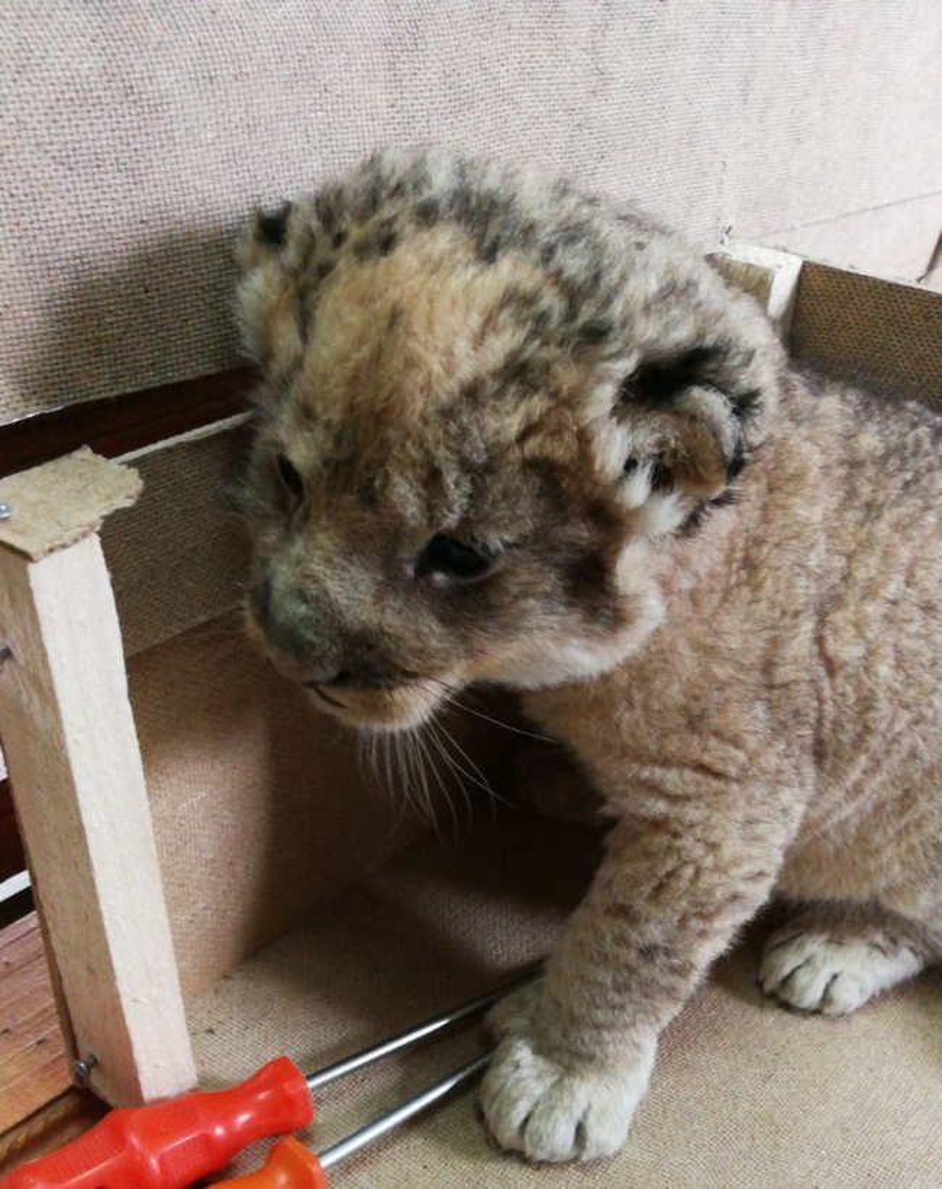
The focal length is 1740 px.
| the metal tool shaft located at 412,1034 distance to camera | 58.9 cm. |
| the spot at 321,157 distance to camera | 52.6 cm. |
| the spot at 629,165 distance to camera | 63.1 cm. |
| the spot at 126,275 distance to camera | 49.1 cm. |
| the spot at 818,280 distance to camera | 68.2 cm. |
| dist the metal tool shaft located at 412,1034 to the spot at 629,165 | 31.7 cm. |
